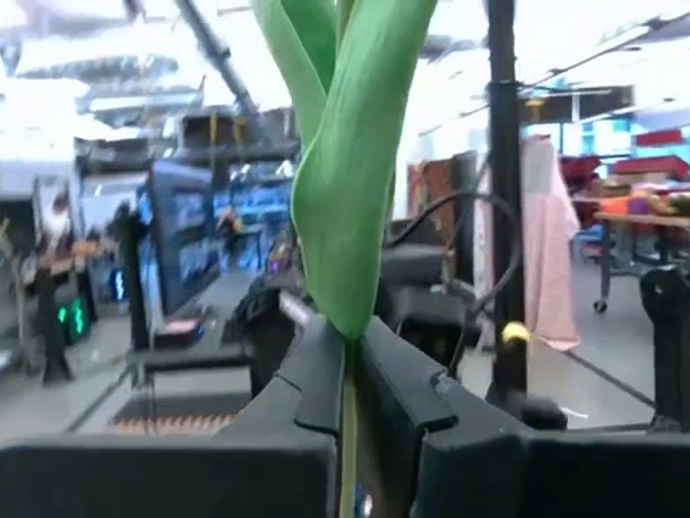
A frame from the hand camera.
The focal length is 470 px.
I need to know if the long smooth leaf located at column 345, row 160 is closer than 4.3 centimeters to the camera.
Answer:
no
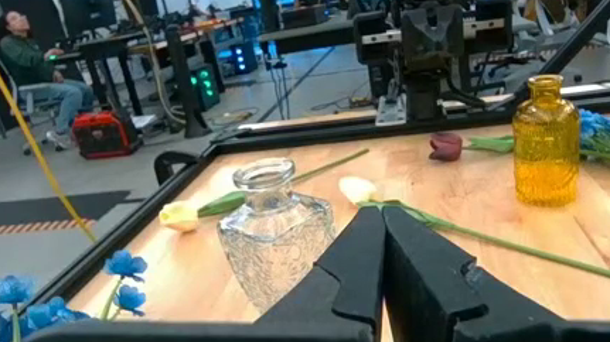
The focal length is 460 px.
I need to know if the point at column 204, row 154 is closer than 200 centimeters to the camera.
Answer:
yes
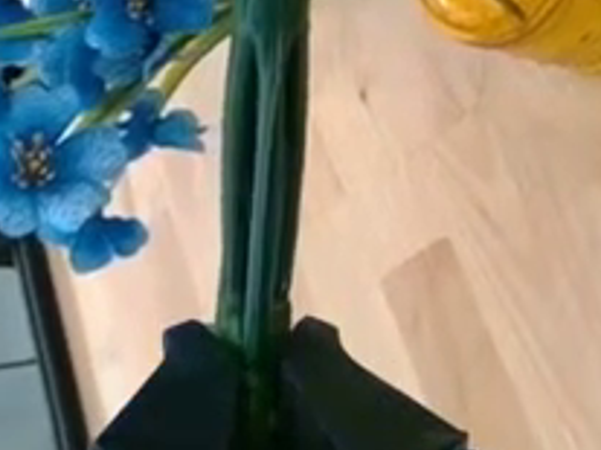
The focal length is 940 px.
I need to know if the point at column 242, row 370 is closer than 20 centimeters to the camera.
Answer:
yes
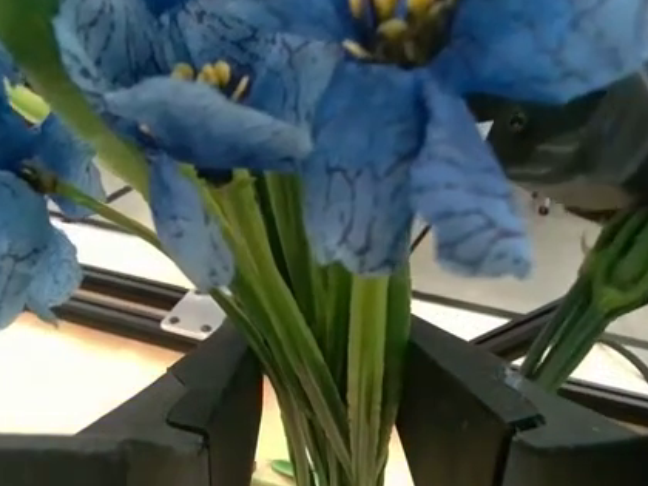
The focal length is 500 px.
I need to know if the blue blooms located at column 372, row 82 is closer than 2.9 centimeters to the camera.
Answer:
no
